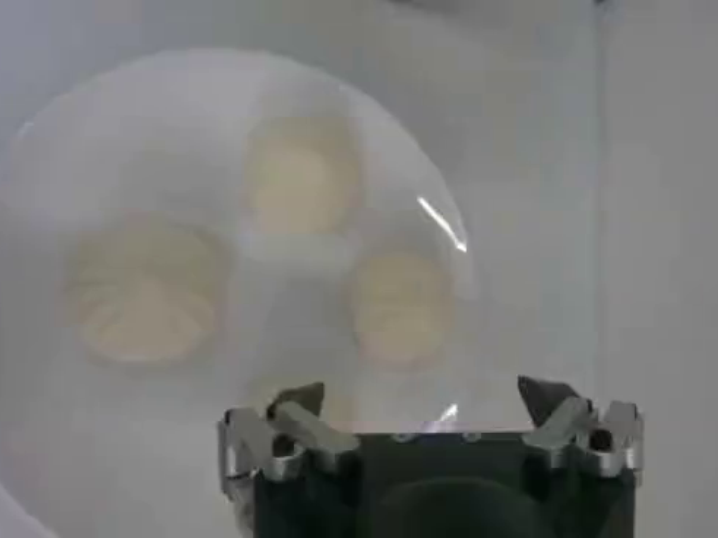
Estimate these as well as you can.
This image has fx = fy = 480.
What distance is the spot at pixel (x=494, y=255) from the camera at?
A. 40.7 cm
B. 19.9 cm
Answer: A
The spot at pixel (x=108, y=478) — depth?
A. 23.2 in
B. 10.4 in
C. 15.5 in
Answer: B
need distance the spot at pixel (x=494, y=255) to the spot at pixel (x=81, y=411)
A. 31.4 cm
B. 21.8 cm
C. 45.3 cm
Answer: A
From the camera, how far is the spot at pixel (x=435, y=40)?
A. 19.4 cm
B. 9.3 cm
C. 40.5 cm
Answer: C
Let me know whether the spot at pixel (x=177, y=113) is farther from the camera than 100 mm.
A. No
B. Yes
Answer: B
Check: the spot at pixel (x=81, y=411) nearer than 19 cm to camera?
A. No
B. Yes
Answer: A
